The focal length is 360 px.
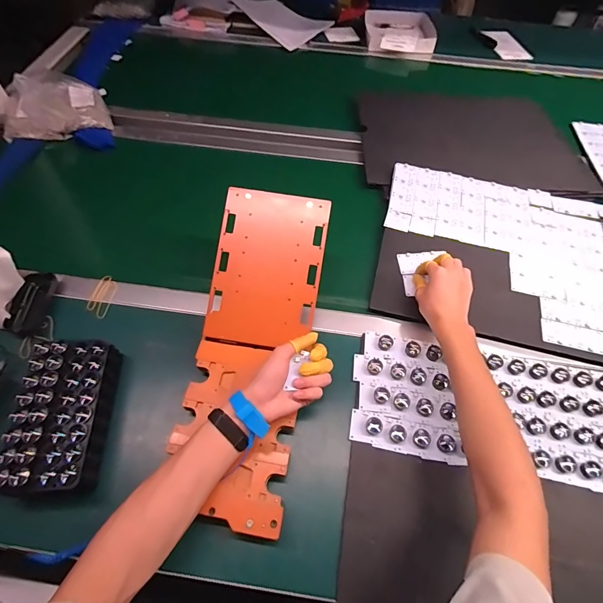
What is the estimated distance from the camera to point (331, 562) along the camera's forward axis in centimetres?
43.5

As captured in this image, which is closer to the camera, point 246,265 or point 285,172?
point 246,265

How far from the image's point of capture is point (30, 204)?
878 mm

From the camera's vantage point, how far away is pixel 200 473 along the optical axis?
40.5 cm

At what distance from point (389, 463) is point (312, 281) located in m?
0.28

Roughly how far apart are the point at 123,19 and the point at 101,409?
1190 millimetres

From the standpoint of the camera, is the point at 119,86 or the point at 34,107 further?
the point at 119,86

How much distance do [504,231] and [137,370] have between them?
0.71 meters

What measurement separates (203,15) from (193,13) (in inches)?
1.24

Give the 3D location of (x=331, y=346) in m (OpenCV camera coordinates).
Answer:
(0.049, 0.073, 0.584)

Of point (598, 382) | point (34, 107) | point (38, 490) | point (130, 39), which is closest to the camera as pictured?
point (38, 490)

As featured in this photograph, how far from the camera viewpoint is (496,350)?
1.909 feet

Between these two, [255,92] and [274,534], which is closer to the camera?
[274,534]

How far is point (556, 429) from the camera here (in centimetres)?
50.5

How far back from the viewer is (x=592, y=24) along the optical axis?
1733 millimetres

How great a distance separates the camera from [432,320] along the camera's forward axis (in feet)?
1.81

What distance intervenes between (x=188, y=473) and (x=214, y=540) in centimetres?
10.2

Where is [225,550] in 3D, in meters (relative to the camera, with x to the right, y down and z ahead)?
(-0.091, 0.297, 0.427)

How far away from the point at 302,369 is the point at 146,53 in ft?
3.72

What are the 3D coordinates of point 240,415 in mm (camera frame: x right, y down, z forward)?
(-74, 139, 437)

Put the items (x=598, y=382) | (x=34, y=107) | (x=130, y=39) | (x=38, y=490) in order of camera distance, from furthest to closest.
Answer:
(x=130, y=39)
(x=34, y=107)
(x=598, y=382)
(x=38, y=490)

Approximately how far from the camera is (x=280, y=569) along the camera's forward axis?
16.54 inches

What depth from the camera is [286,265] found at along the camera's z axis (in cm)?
54.3
